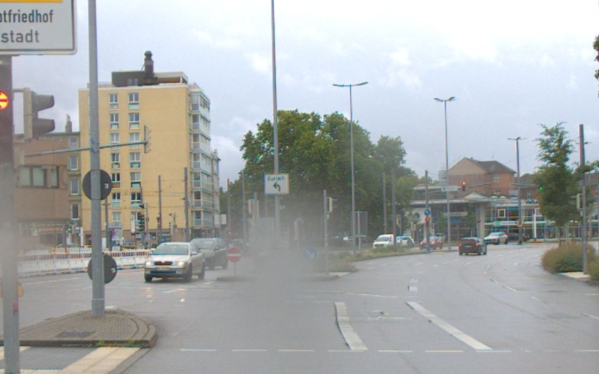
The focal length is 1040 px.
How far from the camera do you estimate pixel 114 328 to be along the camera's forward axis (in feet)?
55.8

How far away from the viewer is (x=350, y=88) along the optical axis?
75920mm

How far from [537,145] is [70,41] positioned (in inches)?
1719

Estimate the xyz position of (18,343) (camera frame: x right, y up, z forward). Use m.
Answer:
(-4.08, -2.17, 14.83)

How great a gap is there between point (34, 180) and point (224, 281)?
27990 millimetres

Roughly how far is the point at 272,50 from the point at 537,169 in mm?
18463

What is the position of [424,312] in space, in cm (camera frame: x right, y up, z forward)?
(267, -257, 2221)

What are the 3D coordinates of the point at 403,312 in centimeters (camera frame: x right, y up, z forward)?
(224, -257, 2225)

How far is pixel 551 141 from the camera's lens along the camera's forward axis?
52417 mm

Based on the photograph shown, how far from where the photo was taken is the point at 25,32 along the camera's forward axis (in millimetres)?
11918

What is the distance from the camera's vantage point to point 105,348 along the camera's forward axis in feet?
47.7

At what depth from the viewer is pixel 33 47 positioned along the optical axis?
11.9 metres

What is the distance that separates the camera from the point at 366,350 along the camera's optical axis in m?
14.8

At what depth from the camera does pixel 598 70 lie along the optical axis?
56.7 meters

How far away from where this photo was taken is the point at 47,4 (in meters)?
12.0
